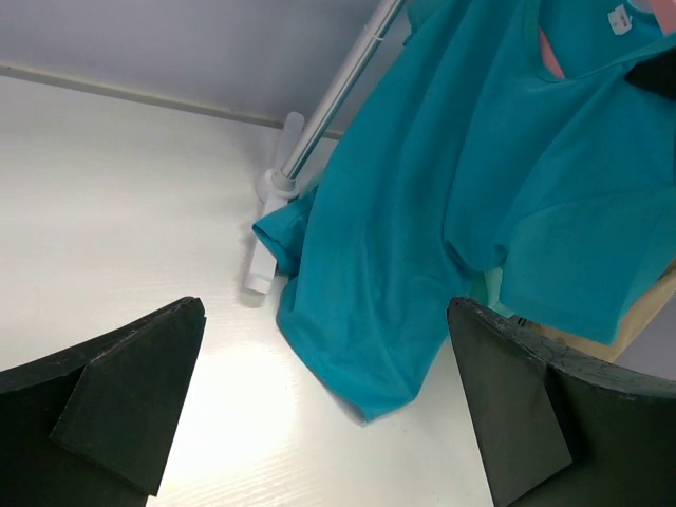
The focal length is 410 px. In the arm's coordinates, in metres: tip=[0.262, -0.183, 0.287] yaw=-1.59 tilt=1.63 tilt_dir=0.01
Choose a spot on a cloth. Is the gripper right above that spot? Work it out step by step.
Cloth: pixel (477, 164)
Spot straight below the gripper: (171, 489)
Error right in the picture ≈ 0.209 m
Error up in the picture ≈ 0.301 m
Picture right, in the arm's axes = (cos(yaw), sin(yaw)) = (cos(-1.59), sin(-1.59)) = (-0.019, -1.000)
Picture up, in the arm's axes = (-sin(yaw), cos(yaw)) = (1.000, -0.019)
Move = error right × picture right + error up × picture up = 0.209 × (-0.019, -1.000) + 0.301 × (1.000, -0.019) = (0.297, -0.215) m
Target = tip + move = (0.262, -0.183) + (0.297, -0.215) = (0.559, -0.398) m
Distance to move = √(0.297² + (-0.215)²) = 0.367 m
Lined up (within 0.02 m)? 0.367 ≥ 0.02, so no
